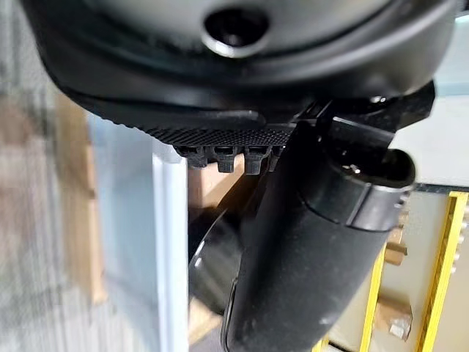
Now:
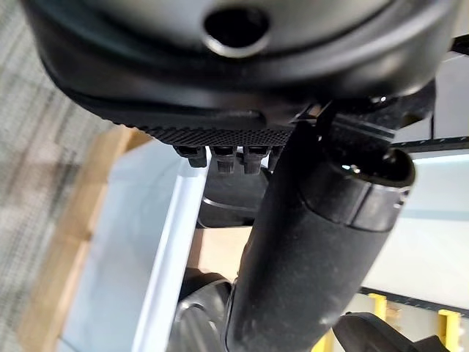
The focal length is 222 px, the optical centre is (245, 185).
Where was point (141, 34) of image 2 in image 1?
on the gripper
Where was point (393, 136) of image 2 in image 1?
on the gripper
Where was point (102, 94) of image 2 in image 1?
on the gripper
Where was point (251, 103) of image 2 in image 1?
on the gripper
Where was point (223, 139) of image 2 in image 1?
on the gripper
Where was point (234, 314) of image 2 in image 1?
on the gripper
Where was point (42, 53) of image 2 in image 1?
on the gripper
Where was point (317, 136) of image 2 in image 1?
on the gripper
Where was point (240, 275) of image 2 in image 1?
on the gripper
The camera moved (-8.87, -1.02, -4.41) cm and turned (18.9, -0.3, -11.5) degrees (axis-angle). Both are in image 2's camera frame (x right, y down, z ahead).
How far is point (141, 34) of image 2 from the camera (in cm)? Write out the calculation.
Same point in image 1: it moves with the camera, so can't triangulate
Depth ≈ 4.8 cm
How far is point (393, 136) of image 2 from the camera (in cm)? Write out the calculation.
Same point in image 1: it moves with the camera, so can't triangulate
Depth ≈ 5.6 cm
